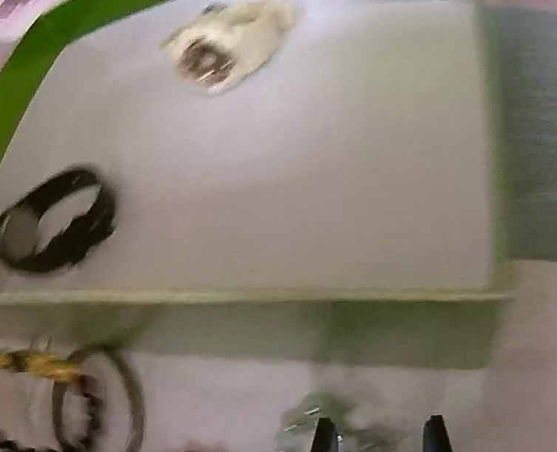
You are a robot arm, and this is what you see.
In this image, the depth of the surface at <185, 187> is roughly 21.7 centimetres.
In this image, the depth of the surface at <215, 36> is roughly 21.3 centimetres.
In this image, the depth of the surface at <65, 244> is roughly 21.2 centimetres.
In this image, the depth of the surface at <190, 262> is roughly 19.5 centimetres.
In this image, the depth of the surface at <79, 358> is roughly 19.8 centimetres.
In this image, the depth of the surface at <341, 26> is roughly 23.5 centimetres.
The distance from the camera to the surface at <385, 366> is 14.4 centimetres.
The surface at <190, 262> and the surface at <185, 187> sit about 4.1 centimetres from each other.
